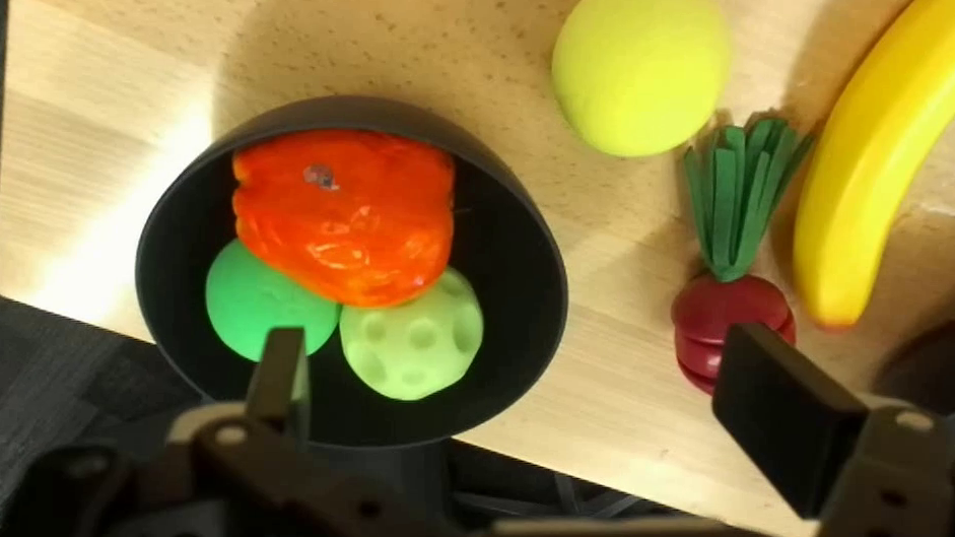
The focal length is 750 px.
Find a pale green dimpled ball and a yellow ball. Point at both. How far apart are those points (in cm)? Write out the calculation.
Pale green dimpled ball: at (412, 337), depth ≈ 30.0 cm
Yellow ball: at (642, 61), depth ≈ 23.3 cm
Difference across the image ≈ 11.2 cm
Depth difference = 30.0 − 23.3 = 6.7 cm
Straight-line distance = √(difference across the image² + depth difference²) = √(11.2² + 6.7²) = 13.1 cm
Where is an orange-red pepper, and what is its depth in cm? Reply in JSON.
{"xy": [348, 214], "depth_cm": 25.8}
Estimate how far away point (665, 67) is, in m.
0.233
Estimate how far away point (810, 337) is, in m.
0.374
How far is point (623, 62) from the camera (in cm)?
23.6
